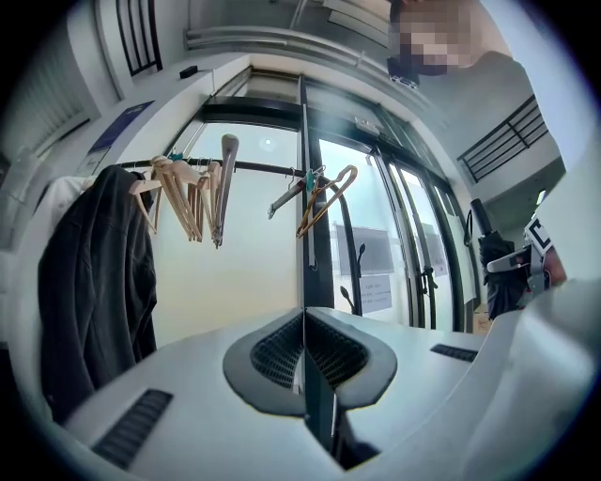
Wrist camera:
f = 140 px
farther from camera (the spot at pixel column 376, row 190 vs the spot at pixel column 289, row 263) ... the spot at pixel column 376, row 190
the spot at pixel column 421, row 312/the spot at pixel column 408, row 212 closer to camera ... the spot at pixel column 421, row 312
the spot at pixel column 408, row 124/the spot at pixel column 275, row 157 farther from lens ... the spot at pixel column 408, row 124
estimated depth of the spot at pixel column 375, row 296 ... 29 inches
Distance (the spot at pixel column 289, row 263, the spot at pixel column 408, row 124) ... 169 inches
